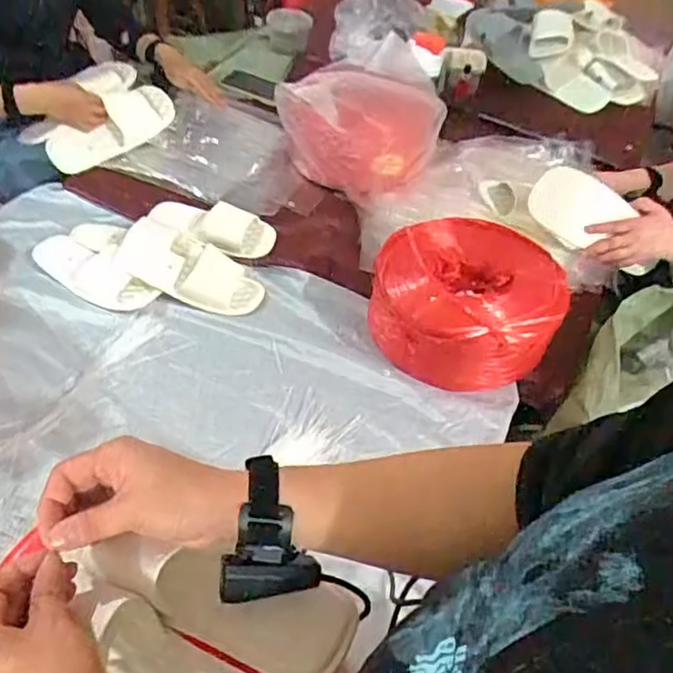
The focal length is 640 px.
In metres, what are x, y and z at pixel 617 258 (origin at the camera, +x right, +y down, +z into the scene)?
(0.480, -0.133, 1.101)

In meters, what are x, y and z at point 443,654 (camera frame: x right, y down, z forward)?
(0.046, 0.138, 0.279)

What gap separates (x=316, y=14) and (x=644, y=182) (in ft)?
3.52

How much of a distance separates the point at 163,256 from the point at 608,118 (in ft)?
3.71

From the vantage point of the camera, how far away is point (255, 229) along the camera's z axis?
1185mm

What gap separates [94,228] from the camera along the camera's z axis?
116.9cm

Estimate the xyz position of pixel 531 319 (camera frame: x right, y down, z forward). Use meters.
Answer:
(0.275, -0.024, 0.907)

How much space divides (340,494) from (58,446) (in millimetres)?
569

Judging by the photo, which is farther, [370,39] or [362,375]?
[370,39]

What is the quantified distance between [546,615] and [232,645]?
0.30 m

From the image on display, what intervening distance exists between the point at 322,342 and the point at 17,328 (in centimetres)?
46.7

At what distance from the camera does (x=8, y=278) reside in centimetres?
106.4

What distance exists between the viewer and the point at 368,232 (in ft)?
3.98

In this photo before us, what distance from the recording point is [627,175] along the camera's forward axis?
1173mm

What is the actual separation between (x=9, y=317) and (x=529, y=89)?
4.276 ft

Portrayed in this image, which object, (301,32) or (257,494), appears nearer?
(257,494)

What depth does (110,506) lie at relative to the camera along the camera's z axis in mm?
420

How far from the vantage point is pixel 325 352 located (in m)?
0.99

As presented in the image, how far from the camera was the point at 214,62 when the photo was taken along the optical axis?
191.5cm

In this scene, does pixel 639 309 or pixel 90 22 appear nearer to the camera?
pixel 639 309

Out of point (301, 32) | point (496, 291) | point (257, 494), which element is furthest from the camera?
point (301, 32)

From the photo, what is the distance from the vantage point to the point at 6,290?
103.9 cm

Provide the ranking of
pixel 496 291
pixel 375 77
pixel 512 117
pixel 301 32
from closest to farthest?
pixel 496 291, pixel 375 77, pixel 512 117, pixel 301 32
